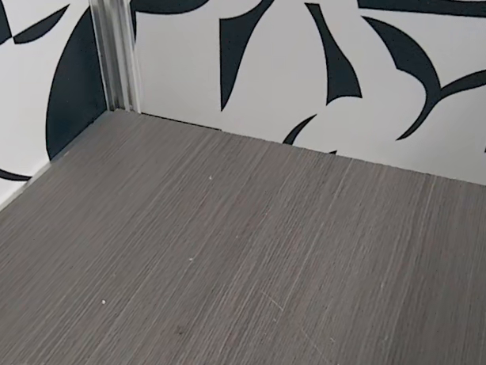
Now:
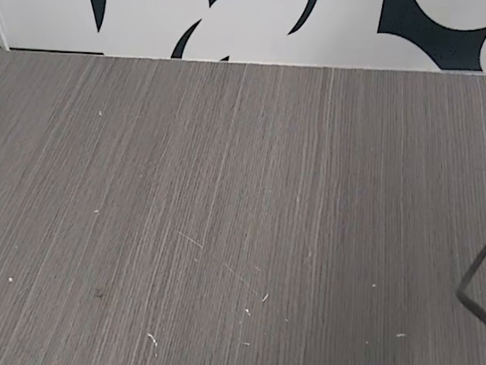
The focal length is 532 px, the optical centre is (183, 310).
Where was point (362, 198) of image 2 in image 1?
[447, 297]
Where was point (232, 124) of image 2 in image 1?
[330, 209]
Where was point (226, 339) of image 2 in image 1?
out of view
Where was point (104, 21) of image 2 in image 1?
[227, 103]
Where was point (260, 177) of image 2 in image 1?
[348, 260]
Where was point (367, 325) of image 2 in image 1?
out of view
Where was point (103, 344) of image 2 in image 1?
out of view
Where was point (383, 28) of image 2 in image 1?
out of view
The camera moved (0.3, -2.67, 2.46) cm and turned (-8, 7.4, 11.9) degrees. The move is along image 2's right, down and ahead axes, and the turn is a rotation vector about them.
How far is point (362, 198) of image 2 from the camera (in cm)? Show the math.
In image 1: (447, 297)
Lens distortion: small, but non-square pixels can throw off triangulation
Depth ≈ 44.1 cm
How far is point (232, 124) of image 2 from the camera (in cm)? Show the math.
In image 1: (330, 209)
Lens distortion: small, but non-square pixels can throw off triangulation
Depth ≈ 51.4 cm
